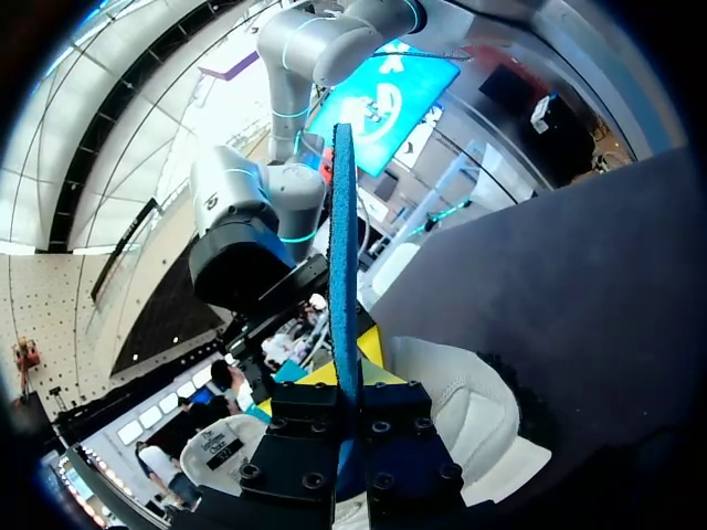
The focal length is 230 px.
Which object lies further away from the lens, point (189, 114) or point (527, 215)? Point (189, 114), I'd say.
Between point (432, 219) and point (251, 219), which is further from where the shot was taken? Farther: point (432, 219)
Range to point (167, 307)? It's roughly 5213 millimeters from the lens.
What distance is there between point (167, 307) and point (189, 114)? 5204 millimeters
